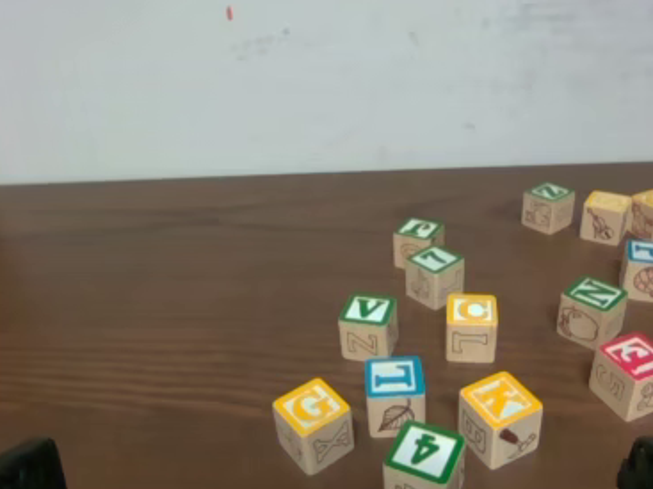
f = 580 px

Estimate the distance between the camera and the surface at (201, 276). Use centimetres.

around 46.6 centimeters

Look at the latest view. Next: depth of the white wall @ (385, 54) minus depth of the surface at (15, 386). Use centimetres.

around 19.4 centimeters

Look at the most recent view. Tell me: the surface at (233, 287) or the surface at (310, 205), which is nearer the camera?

the surface at (233, 287)

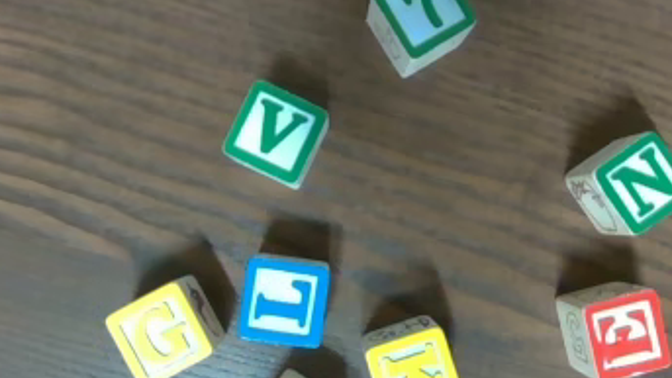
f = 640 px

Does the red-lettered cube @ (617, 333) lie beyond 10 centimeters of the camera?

yes

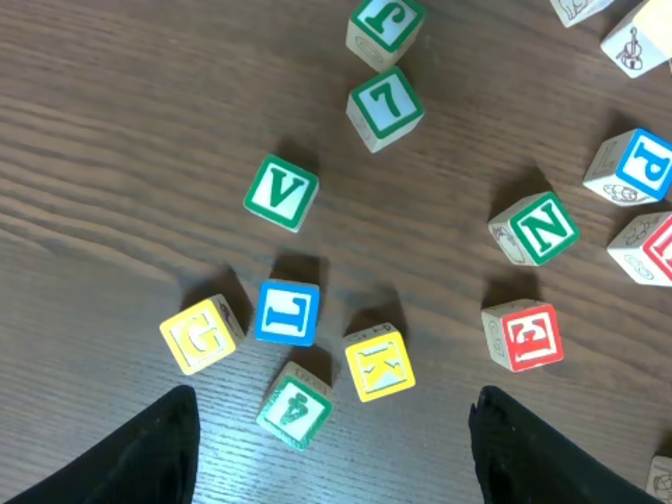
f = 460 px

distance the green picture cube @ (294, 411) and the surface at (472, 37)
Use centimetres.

around 23.5 centimeters

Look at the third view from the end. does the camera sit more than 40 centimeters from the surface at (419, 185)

yes

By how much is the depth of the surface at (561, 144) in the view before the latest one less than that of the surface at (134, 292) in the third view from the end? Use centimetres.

18.8 centimeters

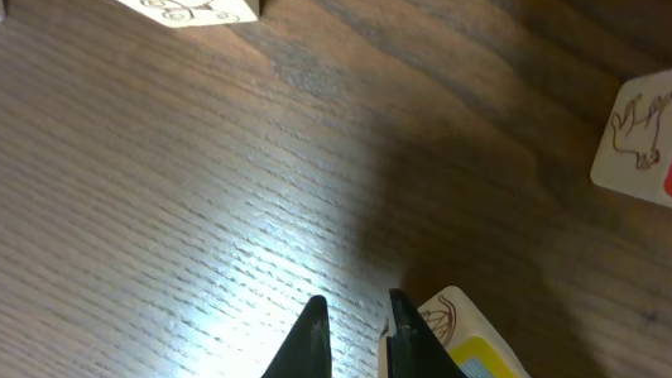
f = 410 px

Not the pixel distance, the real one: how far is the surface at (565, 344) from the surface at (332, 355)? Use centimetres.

around 6.8 centimeters

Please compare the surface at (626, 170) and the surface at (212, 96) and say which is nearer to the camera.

the surface at (626, 170)

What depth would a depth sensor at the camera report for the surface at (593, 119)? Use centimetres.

around 11.0 centimeters

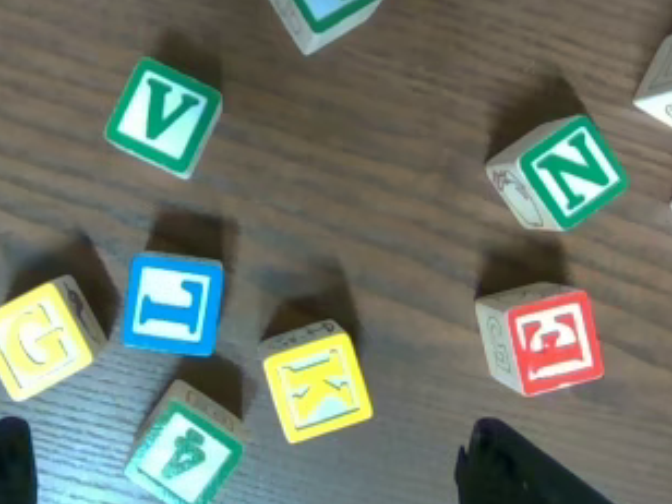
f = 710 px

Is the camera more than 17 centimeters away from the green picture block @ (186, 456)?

yes

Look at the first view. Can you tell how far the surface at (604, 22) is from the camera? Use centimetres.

around 52.4 centimeters

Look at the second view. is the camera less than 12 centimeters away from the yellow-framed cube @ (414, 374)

no

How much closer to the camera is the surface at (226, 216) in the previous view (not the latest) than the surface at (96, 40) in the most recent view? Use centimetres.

12.5 centimeters

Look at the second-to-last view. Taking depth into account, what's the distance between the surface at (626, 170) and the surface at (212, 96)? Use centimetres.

around 11.0 centimeters

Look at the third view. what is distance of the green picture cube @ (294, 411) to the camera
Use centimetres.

around 23.3 centimeters

